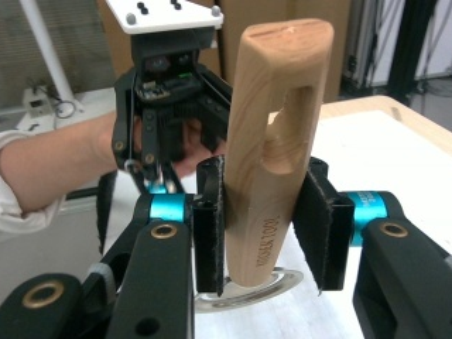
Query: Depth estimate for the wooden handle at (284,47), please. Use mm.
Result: 66 millimeters, roughly.
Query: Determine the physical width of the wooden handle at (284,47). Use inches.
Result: The wooden handle at (284,47): about 0.9 inches.
